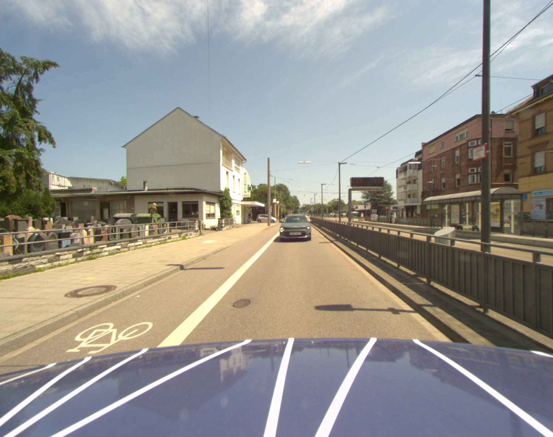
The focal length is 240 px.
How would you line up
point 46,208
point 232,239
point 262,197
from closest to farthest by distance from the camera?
1. point 232,239
2. point 46,208
3. point 262,197

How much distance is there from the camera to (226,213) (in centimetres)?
2754

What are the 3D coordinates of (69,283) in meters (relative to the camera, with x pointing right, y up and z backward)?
(-4.85, -1.54, -6.08)

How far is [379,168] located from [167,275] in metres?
18.6

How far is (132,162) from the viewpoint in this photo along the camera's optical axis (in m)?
30.9

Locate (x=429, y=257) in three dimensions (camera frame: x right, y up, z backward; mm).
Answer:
(2887, -726, -4398)

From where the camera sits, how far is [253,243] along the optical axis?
14.7m

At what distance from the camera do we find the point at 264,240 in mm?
15739

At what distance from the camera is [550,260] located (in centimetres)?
841

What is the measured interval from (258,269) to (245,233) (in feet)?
44.4

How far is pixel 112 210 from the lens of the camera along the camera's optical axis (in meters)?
25.0

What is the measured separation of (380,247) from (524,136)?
29.4 metres

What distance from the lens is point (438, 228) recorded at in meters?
21.6

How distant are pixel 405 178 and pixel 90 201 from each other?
52.2m

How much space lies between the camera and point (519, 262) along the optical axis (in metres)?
8.01

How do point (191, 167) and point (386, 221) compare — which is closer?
point (191, 167)

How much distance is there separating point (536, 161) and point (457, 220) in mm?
12059

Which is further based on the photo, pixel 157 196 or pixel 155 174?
pixel 155 174

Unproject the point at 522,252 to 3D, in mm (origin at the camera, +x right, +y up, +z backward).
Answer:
(10877, -1518, -10040)

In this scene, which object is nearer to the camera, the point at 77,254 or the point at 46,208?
the point at 77,254

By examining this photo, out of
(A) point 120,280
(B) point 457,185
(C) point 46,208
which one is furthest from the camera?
(B) point 457,185

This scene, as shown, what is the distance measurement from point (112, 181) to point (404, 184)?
55767 mm

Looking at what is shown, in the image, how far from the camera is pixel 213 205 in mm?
24934
